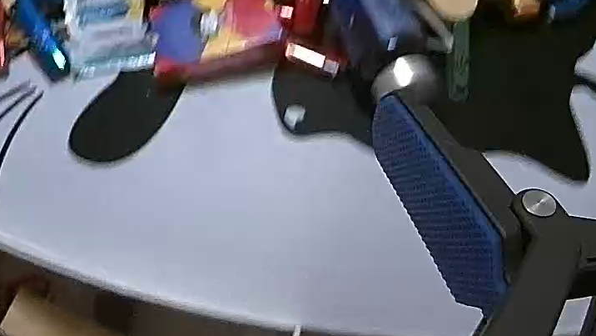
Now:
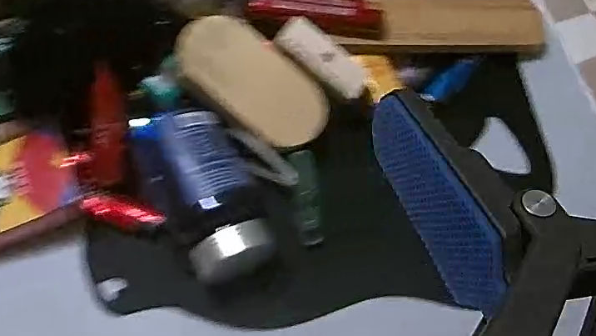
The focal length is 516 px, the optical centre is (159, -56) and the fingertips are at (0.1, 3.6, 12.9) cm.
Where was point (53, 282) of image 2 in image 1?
[243, 107]
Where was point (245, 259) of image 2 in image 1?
[414, 91]
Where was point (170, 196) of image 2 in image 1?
[359, 37]
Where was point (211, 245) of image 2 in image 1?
[388, 76]
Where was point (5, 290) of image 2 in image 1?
[199, 112]
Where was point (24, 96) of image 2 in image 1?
out of view
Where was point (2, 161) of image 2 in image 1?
[213, 4]
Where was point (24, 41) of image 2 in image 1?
out of view
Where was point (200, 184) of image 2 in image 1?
[386, 28]
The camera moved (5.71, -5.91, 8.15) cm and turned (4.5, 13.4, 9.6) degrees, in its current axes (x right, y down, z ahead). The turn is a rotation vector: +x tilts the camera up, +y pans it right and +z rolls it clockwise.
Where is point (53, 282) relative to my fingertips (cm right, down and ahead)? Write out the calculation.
Same point in image 1: (243, 107)
Lens distortion: too large to triangulate
Depth ≈ 23.6 cm
Right of the camera ≈ -5.8 cm
Down from the camera ≈ 18.6 cm
Offset = (right, down, depth) - fingertips = (-5.8, 18.6, 23.6) - (0.1, 3.6, 12.9) = (-5.9, 15.0, 10.7) cm
Between the fingers? no
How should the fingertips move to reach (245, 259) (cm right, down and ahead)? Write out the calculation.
Same point in image 1: (414, 91)
Lens distortion: too large to triangulate
Depth ≈ 20.4 cm
Right of the camera ≈ 4.0 cm
Down from the camera ≈ 14.5 cm
Offset = (right, down, depth) - fingertips = (4.0, 14.5, 20.4) - (0.1, 3.6, 12.9) = (3.9, 10.9, 7.5) cm
Between the fingers? no
